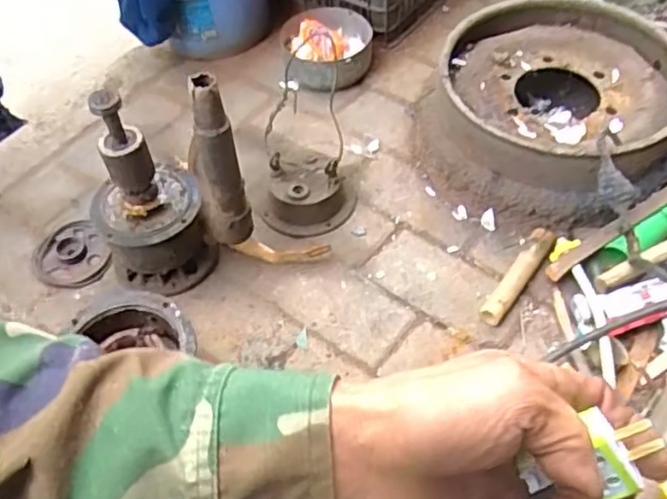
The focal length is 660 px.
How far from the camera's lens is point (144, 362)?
295 millimetres

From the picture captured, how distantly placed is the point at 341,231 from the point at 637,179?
460 millimetres

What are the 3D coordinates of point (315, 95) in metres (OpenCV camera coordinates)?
(-0.037, -0.305, 1.325)

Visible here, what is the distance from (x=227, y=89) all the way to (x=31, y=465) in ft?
4.031

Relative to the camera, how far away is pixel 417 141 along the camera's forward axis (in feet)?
3.932

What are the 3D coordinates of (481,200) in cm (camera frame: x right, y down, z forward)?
(24.0, -7.9, 108.4)

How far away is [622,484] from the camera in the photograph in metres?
0.283

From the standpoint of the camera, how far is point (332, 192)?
42.86 inches

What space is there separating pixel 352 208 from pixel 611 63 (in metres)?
0.515

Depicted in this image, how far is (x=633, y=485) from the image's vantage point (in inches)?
11.12

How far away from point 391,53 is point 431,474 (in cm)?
123.4

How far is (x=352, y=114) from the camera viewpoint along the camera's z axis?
128.4cm

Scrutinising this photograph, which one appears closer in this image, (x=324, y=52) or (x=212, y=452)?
(x=212, y=452)

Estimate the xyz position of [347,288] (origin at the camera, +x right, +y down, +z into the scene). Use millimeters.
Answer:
(22, 62, 1053)

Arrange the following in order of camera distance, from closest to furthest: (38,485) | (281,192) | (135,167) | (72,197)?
(38,485), (135,167), (281,192), (72,197)

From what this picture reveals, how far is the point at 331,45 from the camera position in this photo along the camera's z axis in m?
1.310

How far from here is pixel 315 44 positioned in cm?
131.1

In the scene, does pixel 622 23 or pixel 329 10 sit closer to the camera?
pixel 622 23

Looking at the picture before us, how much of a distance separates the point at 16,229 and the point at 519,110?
90.2 centimetres

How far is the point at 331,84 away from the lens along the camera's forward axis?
4.309ft

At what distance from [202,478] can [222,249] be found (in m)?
0.836

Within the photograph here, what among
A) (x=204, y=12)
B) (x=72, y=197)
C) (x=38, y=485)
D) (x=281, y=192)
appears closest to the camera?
(x=38, y=485)

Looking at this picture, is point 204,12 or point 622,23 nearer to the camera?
point 622,23
